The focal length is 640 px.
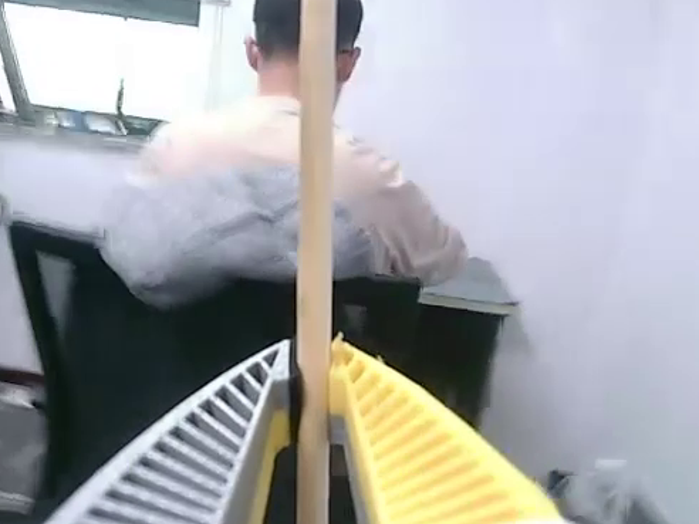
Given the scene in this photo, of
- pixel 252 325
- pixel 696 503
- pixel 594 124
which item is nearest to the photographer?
pixel 252 325

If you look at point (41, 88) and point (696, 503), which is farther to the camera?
point (41, 88)

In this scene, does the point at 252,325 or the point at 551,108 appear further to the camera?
the point at 551,108

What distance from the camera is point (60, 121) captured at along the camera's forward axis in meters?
1.755

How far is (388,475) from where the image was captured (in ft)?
0.310

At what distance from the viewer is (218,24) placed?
5.491 feet

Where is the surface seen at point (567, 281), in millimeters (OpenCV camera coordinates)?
(550, 50, 1646)

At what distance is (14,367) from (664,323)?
1.682m

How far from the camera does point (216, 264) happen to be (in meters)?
0.542

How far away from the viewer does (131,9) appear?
1.692 metres

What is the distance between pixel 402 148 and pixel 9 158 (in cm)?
107.9

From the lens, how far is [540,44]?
1579 mm

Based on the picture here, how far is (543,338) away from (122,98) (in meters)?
1.302

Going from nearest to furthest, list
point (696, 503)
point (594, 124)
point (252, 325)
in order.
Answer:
1. point (252, 325)
2. point (696, 503)
3. point (594, 124)

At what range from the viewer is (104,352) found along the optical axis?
2.218 feet

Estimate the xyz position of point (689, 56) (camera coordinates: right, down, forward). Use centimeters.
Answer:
(70.5, -42.7, 134.4)

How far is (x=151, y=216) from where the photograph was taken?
0.533m

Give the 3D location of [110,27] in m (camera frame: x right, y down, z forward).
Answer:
(-0.650, -0.637, 1.732)

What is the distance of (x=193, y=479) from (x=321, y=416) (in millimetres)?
40

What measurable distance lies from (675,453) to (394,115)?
98.2cm

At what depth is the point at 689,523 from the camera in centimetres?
120.3

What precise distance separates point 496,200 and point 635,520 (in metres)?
0.781

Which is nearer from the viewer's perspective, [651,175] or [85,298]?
[85,298]
